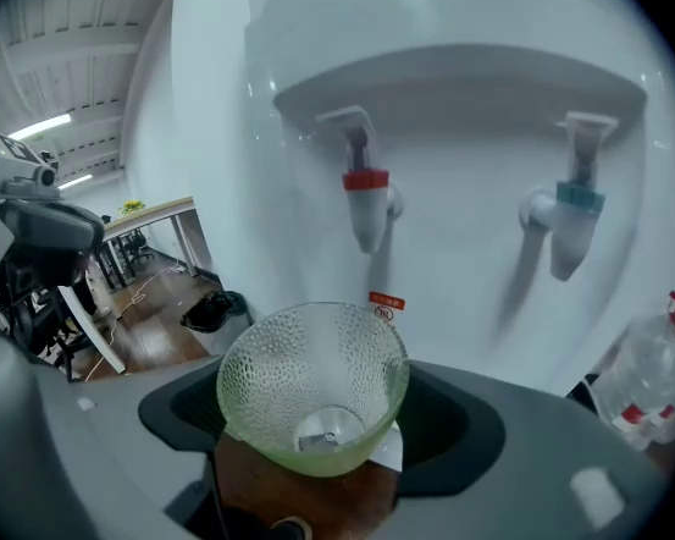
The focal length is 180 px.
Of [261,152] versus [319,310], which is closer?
[319,310]

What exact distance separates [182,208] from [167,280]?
1513mm

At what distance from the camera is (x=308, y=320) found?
0.328 feet

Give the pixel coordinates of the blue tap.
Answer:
(573,214)

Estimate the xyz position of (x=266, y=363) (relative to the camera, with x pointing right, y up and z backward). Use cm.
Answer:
(-4.0, -5.4, -9.3)

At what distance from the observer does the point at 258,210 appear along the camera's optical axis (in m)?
0.464

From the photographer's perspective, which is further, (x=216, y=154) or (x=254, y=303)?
(x=254, y=303)

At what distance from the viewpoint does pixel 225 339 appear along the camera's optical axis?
2.025 ft

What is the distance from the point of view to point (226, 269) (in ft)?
2.349

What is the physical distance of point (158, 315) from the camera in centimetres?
117.0

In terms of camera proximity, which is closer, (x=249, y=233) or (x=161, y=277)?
(x=249, y=233)

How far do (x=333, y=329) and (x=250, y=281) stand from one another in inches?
24.79

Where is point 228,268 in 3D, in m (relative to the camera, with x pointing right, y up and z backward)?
(-0.454, 0.009, -0.696)

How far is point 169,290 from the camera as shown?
1527 mm

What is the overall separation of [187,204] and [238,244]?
2.430ft

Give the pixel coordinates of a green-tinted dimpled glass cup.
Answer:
[314,385]

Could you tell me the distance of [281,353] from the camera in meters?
0.098

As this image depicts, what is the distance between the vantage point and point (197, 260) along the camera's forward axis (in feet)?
5.333

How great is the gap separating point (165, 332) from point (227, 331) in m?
0.971
